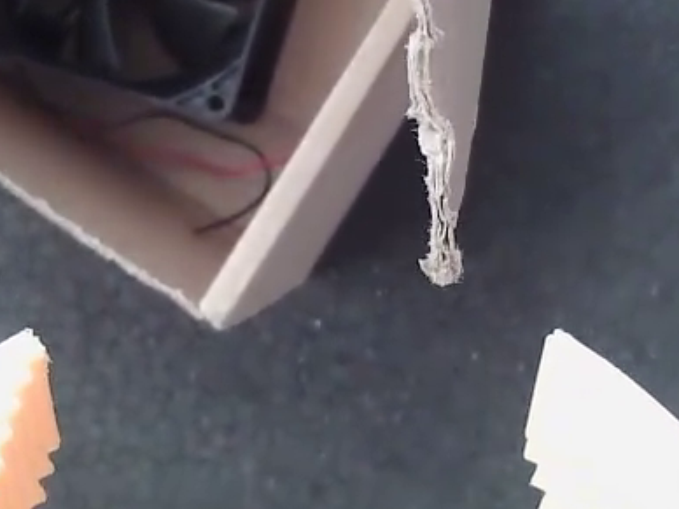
[request] How far does the spot at pixel (39, 102) sit from the spot at pixel (634, 221) in cm?
[reply] 18.1 cm
[request] What depth does the camera see the spot at pixel (669, 345) at in cm?
[reply] 26.4 cm
[request] From this vantage point, how far off is the spot at pixel (39, 102) in cm?
[reply] 28.4 cm
[request] distance camera the spot at pixel (100, 175)
[cm]
[reply] 25.0 cm
[request] Find the distance between the spot at pixel (384, 394) and the camera. [cm]
[reply] 27.9 cm
